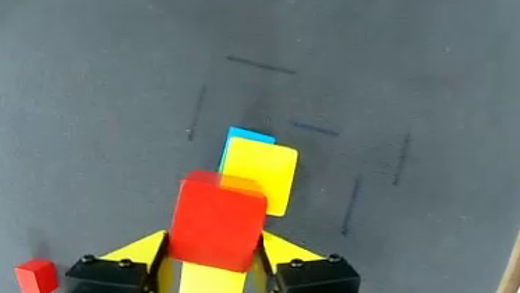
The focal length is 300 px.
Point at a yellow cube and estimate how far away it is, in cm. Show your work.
Pixel: (266, 165)
Endpoints: (223, 169), (292, 183)
Apparent size = √((292 − 223)² + (183 − 169)²) = 70 px
Real size ≈ 3.0 cm
Depth = focal length × real size / apparent size = 300 × 3.0 / 70 = 12.9 cm
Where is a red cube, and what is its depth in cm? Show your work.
Pixel: (220, 208)
Endpoints: (175, 211), (261, 229)
Apparent size = √((261 − 175)² + (229 − 211)²) = 88 px
Real size ≈ 3.0 cm
Depth = focal length × real size / apparent size = 300 × 3.0 / 88 = 10.2 cm
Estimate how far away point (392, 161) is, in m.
0.20
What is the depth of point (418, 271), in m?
0.18
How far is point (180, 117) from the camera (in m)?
0.22
